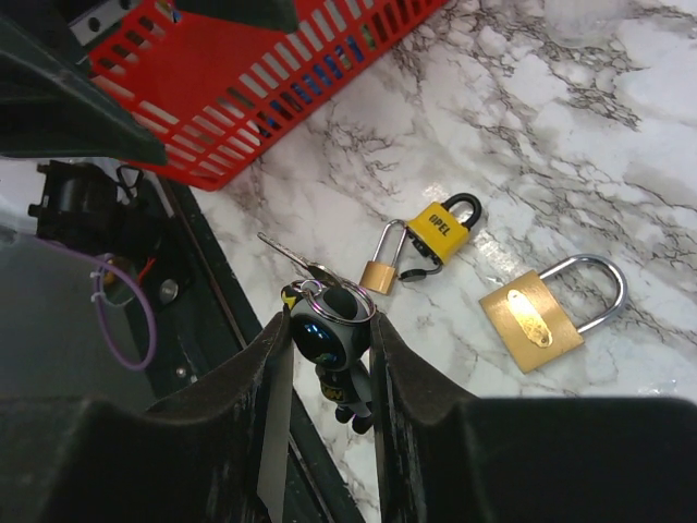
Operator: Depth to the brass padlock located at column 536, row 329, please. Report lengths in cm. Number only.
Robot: 32.3
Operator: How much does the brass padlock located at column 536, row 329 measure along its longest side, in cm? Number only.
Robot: 9.9
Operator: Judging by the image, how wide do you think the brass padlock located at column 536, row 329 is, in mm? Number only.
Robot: 62
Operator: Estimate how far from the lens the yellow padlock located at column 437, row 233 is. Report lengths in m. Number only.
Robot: 0.366
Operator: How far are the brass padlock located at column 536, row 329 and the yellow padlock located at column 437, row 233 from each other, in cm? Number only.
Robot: 11.0
